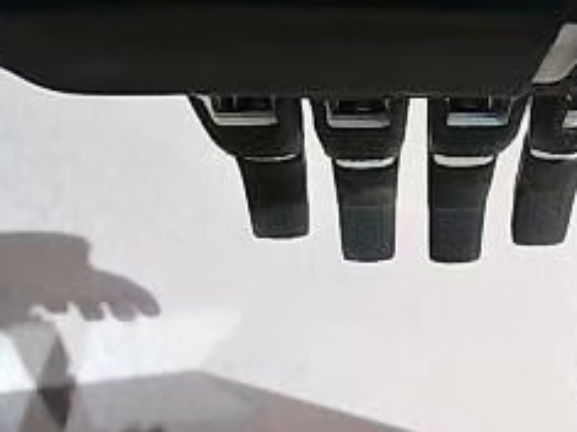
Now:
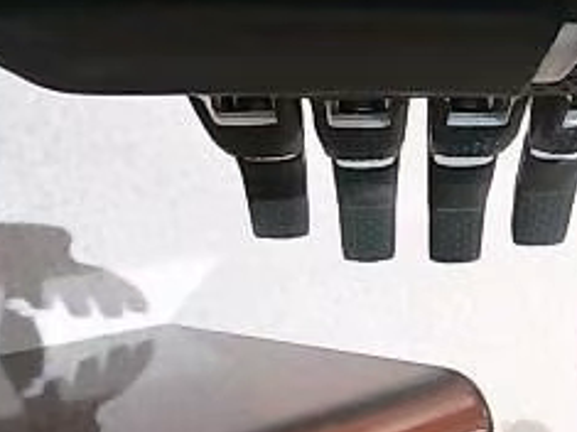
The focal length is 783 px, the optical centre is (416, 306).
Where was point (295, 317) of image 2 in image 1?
[315, 370]
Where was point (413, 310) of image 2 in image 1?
[423, 379]
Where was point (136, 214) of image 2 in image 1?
[173, 260]
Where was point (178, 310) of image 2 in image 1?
[205, 358]
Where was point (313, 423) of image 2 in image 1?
out of view
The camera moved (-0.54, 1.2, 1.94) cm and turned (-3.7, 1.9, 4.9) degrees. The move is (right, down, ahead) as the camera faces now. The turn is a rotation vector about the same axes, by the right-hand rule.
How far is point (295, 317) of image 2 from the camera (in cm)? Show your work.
In image 1: (315, 370)
Lens distortion: small
Corrected for the turn = (315, 370) rotated by (3.7, -1.9, -4.9) degrees = (293, 329)
Disparity in y = 329 - 317 = 12 px
Pixels from centre = 329 - 306 = 23 px
Depth = (focal length * move down - pixels from centre * move ahead) / disparity = (783 * 1.2 - 23 * 1.94) / 12 = (939.6 - 44.62) / 12 = 894.98 / 12 = 74.6 cm
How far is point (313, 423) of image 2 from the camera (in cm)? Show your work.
In image 1: out of view, so can't triangulate
Depth by eye ~ 33.8 cm
